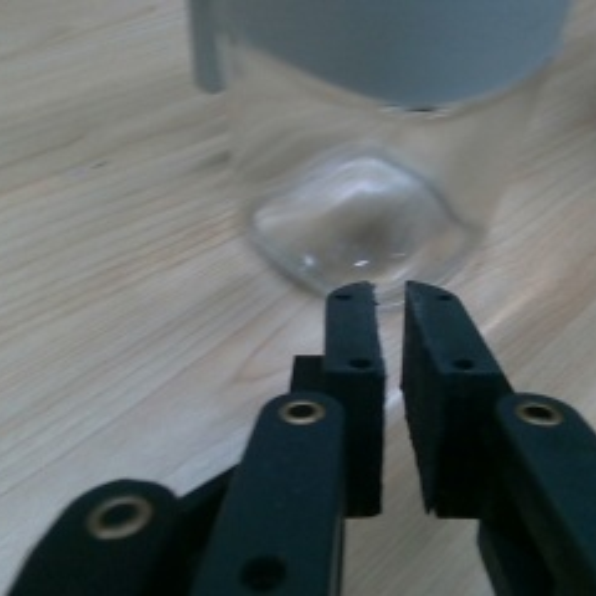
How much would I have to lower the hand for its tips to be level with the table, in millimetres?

34 millimetres

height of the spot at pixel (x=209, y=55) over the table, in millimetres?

36 millimetres

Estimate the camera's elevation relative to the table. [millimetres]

122 millimetres

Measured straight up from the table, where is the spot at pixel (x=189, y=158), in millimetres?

0 millimetres

